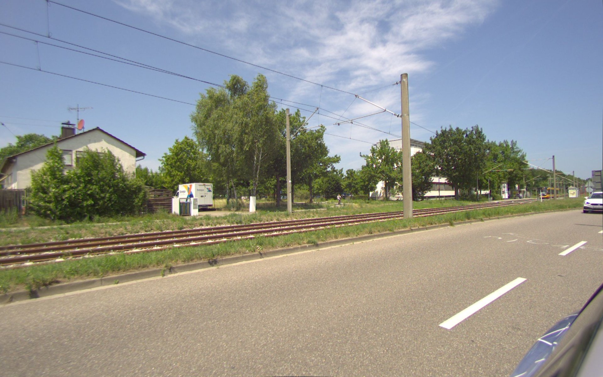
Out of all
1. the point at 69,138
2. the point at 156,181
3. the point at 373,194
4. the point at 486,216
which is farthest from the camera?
the point at 373,194

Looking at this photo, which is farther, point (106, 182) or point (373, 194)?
point (373, 194)

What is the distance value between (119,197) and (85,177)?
2.21 metres

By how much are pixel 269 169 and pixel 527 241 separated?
26578 mm

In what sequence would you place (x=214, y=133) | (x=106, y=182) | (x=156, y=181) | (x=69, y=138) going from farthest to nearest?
(x=156, y=181) > (x=214, y=133) > (x=69, y=138) > (x=106, y=182)

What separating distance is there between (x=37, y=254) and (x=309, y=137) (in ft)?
85.1

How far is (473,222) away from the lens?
1312 centimetres

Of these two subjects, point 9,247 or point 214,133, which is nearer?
point 9,247

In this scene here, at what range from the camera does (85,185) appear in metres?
18.4

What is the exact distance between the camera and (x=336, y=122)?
1891 centimetres

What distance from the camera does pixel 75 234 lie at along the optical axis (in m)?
12.3

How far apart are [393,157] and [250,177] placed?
33.1 m

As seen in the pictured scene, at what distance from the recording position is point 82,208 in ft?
60.2

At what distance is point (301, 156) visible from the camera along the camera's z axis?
1409 inches

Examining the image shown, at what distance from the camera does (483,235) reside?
9.88 m

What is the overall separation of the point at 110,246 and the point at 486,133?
196 ft

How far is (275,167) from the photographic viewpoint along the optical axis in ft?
112

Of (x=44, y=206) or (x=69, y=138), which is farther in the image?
(x=69, y=138)

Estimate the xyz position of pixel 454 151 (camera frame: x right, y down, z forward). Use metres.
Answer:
(26.10, -5.34, 51.73)

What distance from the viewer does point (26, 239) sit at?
1115 cm

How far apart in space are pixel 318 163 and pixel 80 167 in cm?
3877

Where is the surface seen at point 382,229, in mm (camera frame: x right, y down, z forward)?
(2697, 1347, 9815)

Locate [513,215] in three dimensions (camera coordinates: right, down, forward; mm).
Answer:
(11545, 1593, 16668)
